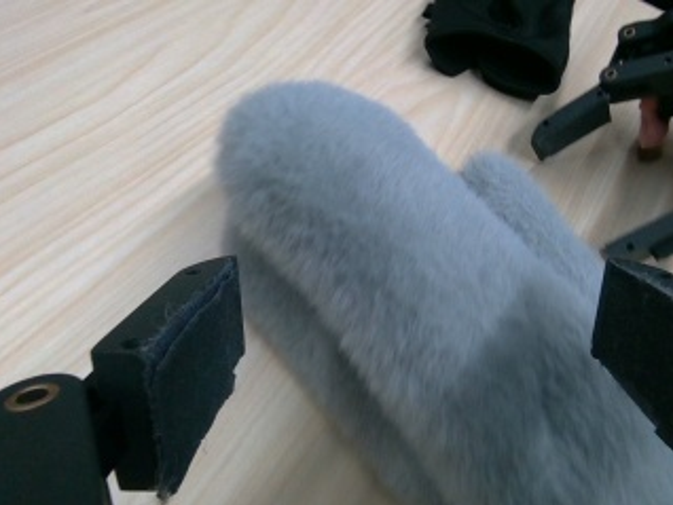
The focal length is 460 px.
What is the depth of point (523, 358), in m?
0.11
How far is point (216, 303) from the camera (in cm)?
8.4
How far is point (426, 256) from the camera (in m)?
0.14
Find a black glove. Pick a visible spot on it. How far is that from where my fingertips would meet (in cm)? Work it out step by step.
Where the fingertips would meet: at (418, 284), depth ≈ 11.4 cm
Black glove: at (502, 36), depth ≈ 26.1 cm
Ahead = object depth − fingertip depth = 26.1 − 11.4 = 14.7 cm
Right of the fingertips ≈ 6.1 cm
Down from the fingertips ≈ -13.1 cm
Straight-line distance = √(ahead² + right² + down²) = √(14.7² + 6.1² + (-13.1)²) = 20.6 cm
